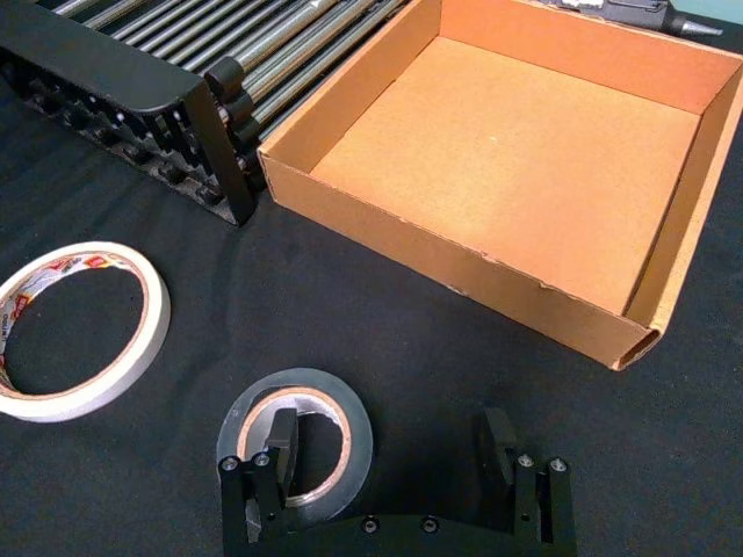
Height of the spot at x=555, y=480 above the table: 5.3 centimeters.
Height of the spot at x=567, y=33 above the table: 2.8 centimeters.
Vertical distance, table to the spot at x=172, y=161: 1.9 centimeters.
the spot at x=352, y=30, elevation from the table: 4.9 centimeters.
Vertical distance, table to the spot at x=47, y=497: 0.0 centimeters.
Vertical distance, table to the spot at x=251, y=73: 6.9 centimeters.
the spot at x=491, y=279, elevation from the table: 2.4 centimeters.
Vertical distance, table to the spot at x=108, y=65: 8.8 centimeters.
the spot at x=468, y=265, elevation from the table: 2.6 centimeters.
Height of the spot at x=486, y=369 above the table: 0.0 centimeters.
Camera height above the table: 19.7 centimeters.
